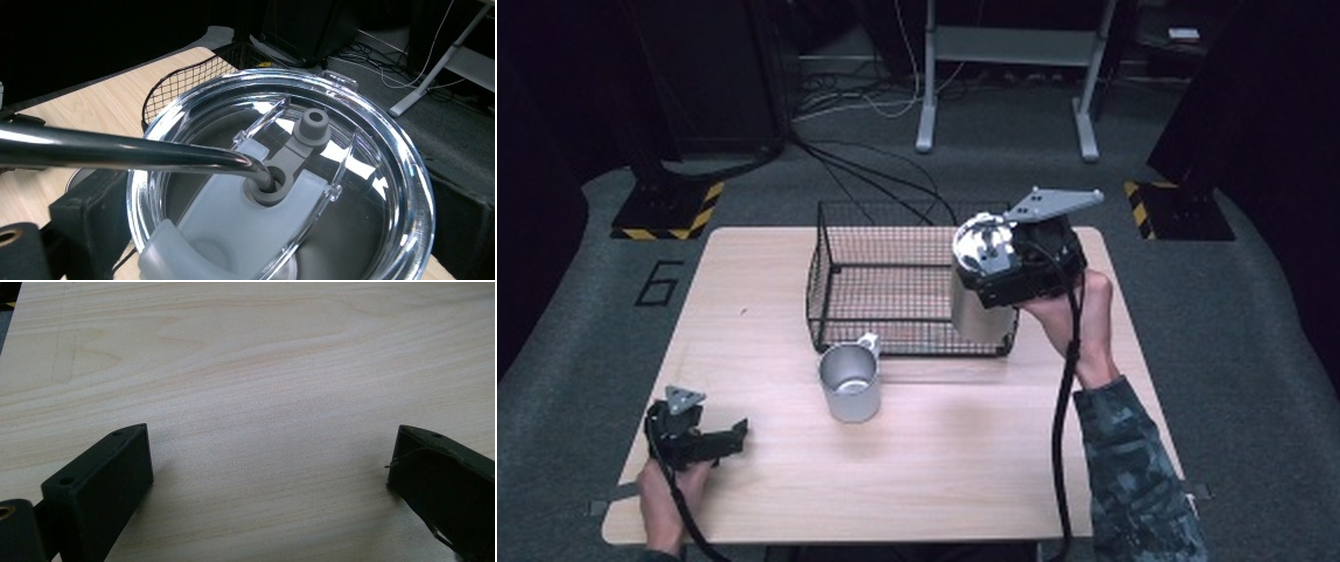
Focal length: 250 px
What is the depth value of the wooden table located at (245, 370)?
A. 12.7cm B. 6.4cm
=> A
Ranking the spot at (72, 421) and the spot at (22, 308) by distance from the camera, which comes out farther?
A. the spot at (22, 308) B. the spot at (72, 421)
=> A
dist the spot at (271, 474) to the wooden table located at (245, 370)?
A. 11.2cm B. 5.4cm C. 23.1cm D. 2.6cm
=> B
